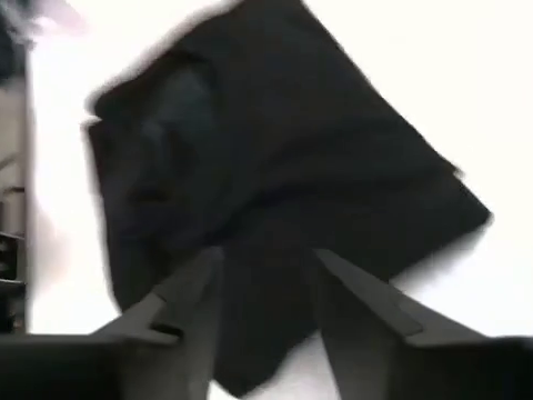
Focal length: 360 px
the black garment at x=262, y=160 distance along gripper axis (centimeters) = 12
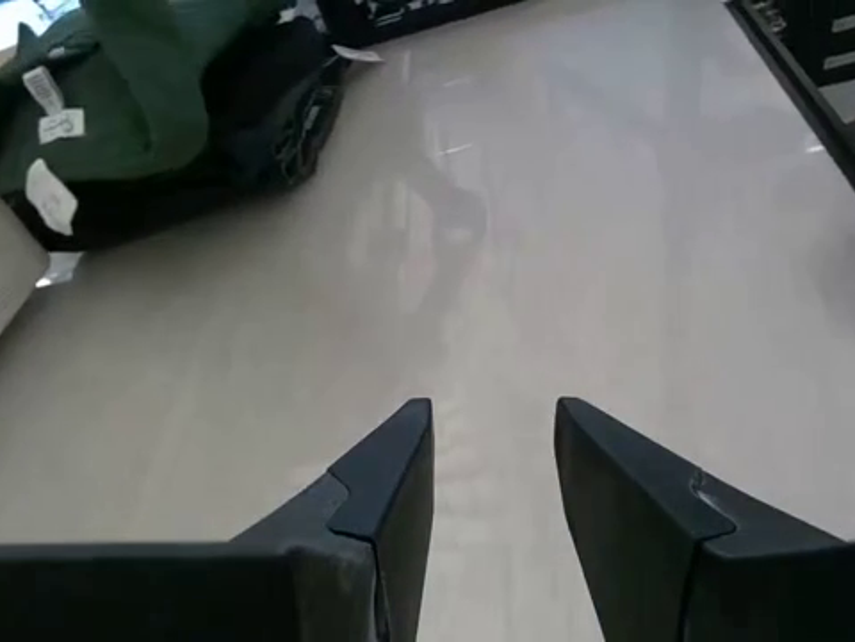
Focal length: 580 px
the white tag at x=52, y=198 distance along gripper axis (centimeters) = 30
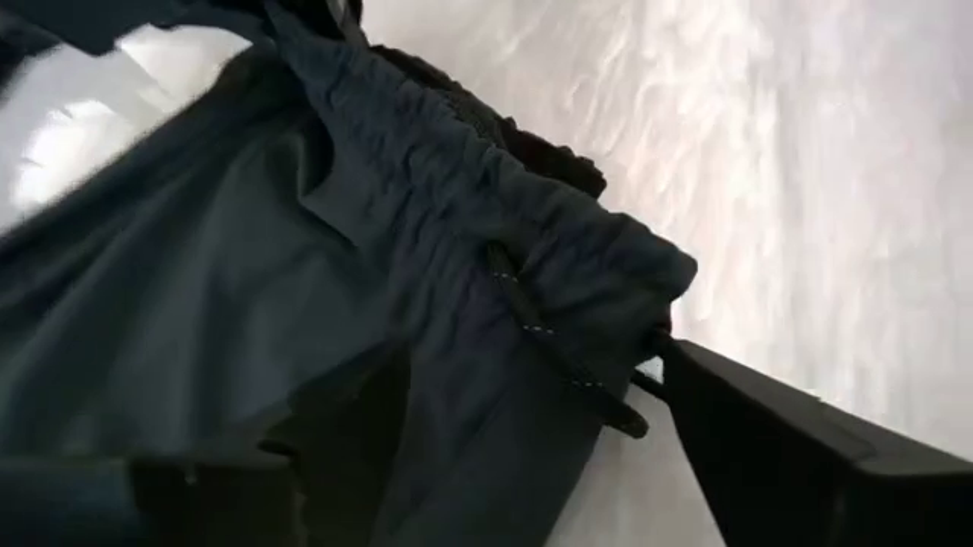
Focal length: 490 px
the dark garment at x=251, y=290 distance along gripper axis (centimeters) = 10
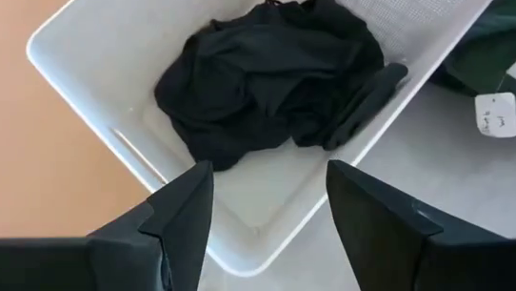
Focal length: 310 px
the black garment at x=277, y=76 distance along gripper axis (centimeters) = 30
